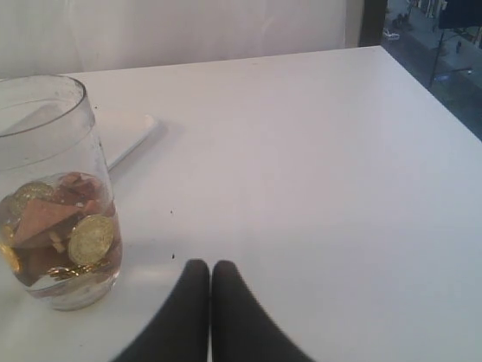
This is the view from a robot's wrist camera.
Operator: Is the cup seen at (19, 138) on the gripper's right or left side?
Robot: Left.
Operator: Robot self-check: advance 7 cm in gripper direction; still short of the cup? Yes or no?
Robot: Yes.
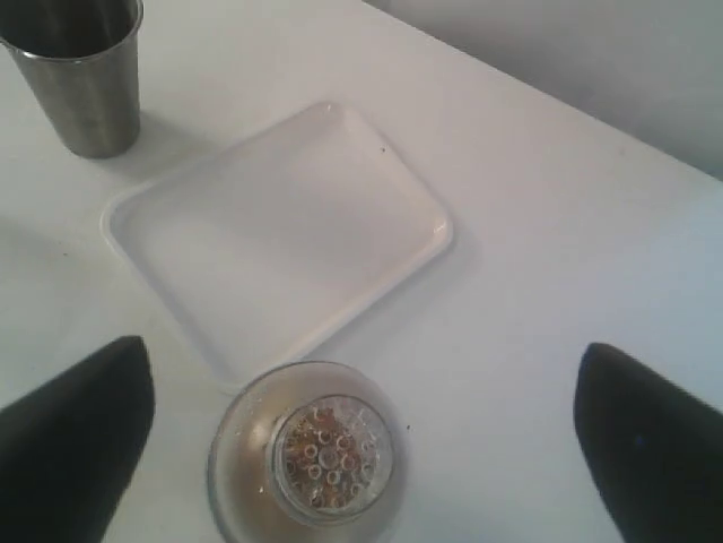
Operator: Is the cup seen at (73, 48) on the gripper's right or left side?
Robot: Left.
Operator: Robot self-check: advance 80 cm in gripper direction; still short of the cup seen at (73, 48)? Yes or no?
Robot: No.
